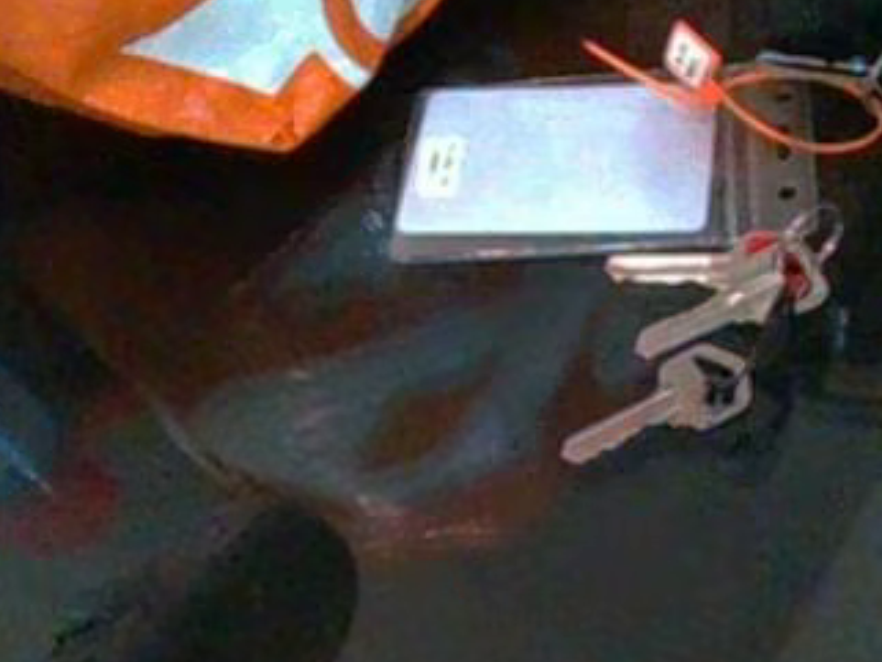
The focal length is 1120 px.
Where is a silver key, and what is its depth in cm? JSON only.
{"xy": [704, 383], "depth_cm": 25.1}
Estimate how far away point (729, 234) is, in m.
0.27
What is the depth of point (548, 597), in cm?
24.2
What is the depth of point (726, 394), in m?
0.25
